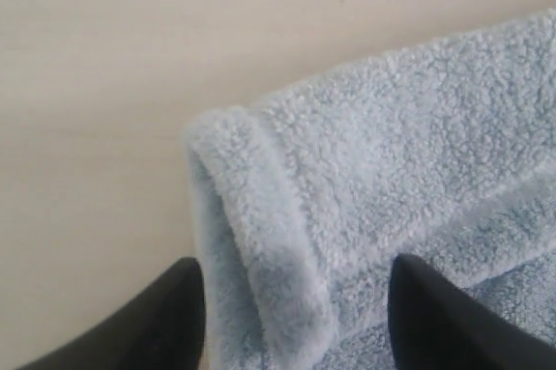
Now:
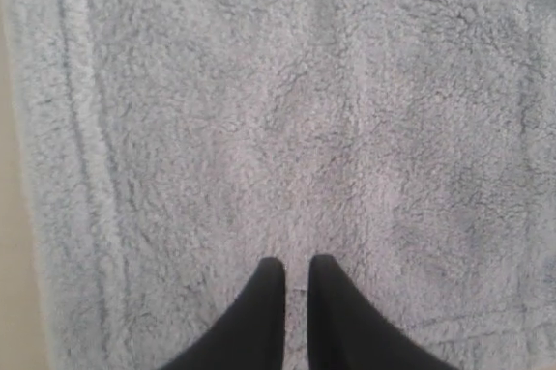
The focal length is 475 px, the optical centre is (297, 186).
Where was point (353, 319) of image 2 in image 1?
on the gripper
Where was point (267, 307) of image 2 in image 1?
on the gripper
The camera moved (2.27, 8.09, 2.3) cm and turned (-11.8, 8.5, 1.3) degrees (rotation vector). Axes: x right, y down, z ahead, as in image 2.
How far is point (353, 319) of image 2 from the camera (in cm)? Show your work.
Match in image 1: it moves with the camera, so can't triangulate
Depth ≈ 8.4 cm
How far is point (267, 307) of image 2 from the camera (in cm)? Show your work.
Match in image 1: it moves with the camera, so can't triangulate
Depth ≈ 8.9 cm
